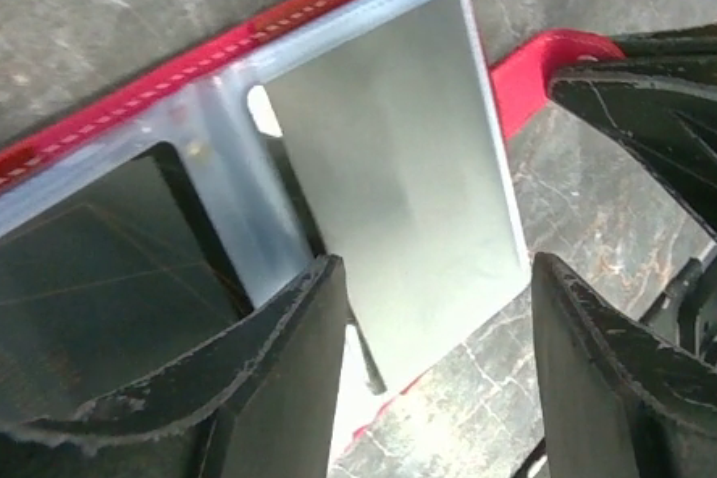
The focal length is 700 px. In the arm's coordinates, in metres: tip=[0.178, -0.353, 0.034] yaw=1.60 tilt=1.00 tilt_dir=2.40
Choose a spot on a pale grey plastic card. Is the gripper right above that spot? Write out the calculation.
Pale grey plastic card: pixel (396, 175)
Spot straight below the gripper: (384, 255)
Offset right in the picture ≈ 0.004 m
Offset up in the picture ≈ 0.018 m
Picture right, in the arm's axes = (cos(yaw), sin(yaw)) = (cos(1.60), sin(1.60)) = (-0.029, 1.000)
Picture up, in the arm's axes = (-sin(yaw), cos(yaw)) = (-1.000, -0.029)
Move = offset right · picture right + offset up · picture up = 0.004 · (-0.029, 1.000) + 0.018 · (-1.000, -0.029) = (-0.018, 0.003) m
New position = tip + move = (0.178, -0.353) + (-0.018, 0.003) = (0.160, -0.350) m
Length of the move = √((-0.018)² + 0.003²) = 0.018 m
Lined up (within 0.02 m)? 0.018 < 0.02, so yes
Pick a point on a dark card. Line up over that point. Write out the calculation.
Dark card: pixel (26, 281)
Spot straight below the gripper: (384, 255)
Offset right in the picture ≈ -0.072 m
Offset up in the picture ≈ 0.013 m, after correcting for the viewing angle (in raw pixels, the point is below the landing spot)
Picture right, in the arm's axes = (cos(yaw), sin(yaw)) = (cos(1.60), sin(1.60)) = (-0.029, 1.000)
Picture up, in the arm's axes = (-sin(yaw), cos(yaw)) = (-1.000, -0.029)
Move = offset right · picture right + offset up · picture up = -0.072 · (-0.029, 1.000) + 0.013 · (-1.000, -0.029) = (-0.011, -0.072) m
New position = tip + move = (0.178, -0.353) + (-0.011, -0.072) = (0.167, -0.425) m
Length of the move = √((-0.011)² + (-0.072)²) = 0.073 m
Lined up already (within 0.02 m)? 0.073 ≥ 0.02, so no
